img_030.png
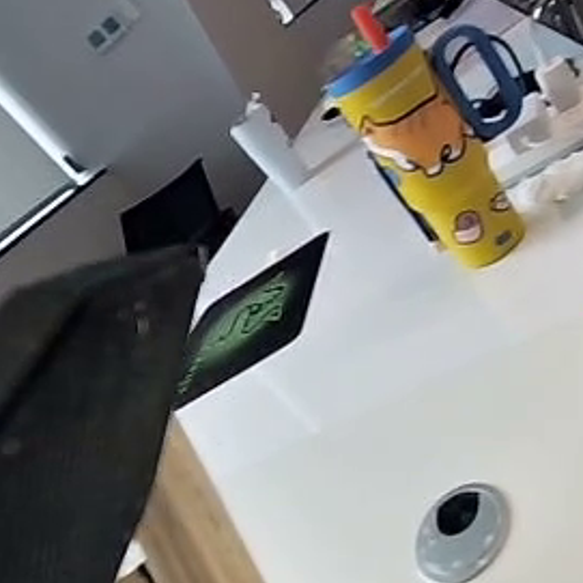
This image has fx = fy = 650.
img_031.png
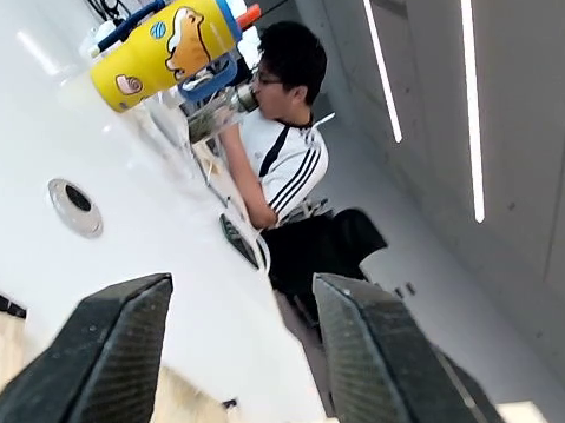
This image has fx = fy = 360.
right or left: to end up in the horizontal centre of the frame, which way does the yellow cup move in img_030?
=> left
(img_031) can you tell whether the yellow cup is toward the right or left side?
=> left
